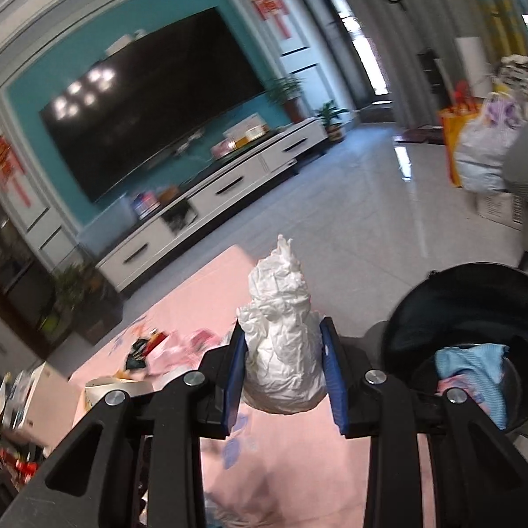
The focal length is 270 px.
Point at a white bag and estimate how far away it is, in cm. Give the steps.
Pixel: (284, 380)
Opposite edges: (241, 327), (319, 322)
Span in the image = sqrt((319 - 241)^2 + (327 - 322)^2) = 78 px
Actual span ≈ 3.1 cm
Depth = focal length * actual span / span in the image = 270 * 3.1 / 78 = 10.7 cm
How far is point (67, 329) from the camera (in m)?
2.155
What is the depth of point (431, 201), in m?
1.130
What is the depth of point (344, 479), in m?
0.191
